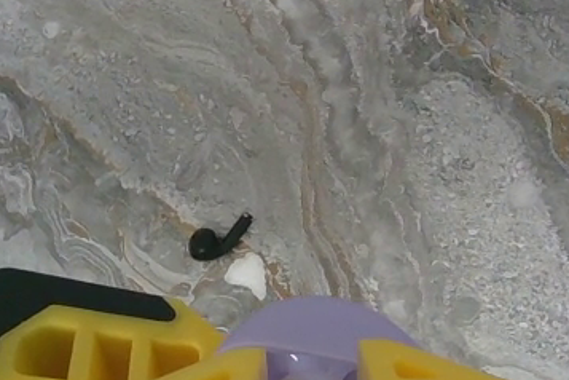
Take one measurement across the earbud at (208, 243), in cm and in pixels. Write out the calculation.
Physical size ≈ 2.8 cm
Edges: (188, 250), (246, 231)
Size in pixels = sqrt((246 - 188)^2 + (250 - 231)^2) = 61 px
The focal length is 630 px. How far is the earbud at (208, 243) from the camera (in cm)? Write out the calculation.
Distance from the camera = focal length * physical size / size in pixels = 630 * 2.8 / 61 = 28.9 cm
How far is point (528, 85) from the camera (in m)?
0.277
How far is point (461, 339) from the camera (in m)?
0.258
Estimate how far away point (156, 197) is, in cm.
30.8
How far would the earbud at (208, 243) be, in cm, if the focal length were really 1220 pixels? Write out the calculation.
Distance from the camera = focal length * physical size / size in pixels = 1220 * 2.8 / 61 = 56.0 cm
